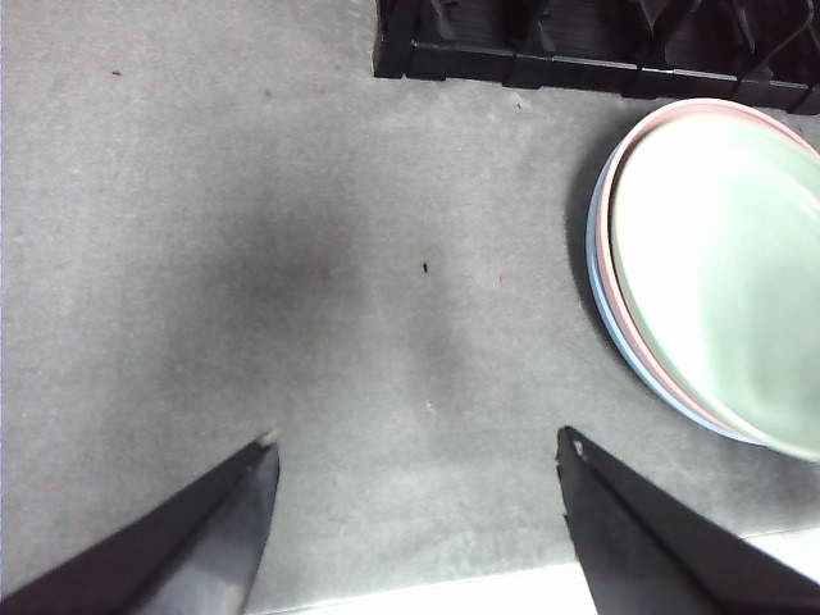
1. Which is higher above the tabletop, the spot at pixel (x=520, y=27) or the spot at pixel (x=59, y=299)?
The spot at pixel (x=520, y=27).
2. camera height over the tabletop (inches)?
11.0 in.
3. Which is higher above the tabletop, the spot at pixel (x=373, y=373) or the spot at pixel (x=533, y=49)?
The spot at pixel (x=533, y=49).
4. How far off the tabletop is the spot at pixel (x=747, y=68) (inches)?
1.2 in.
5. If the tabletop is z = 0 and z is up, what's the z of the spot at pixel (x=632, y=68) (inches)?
0.8 in.
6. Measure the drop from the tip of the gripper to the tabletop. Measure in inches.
6.2 in.
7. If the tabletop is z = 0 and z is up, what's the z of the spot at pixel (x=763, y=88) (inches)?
0.8 in.
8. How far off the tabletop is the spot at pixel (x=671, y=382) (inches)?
1.3 in.
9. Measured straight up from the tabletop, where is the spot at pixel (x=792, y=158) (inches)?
0.9 in.
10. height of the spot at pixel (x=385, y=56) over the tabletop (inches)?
0.7 in.
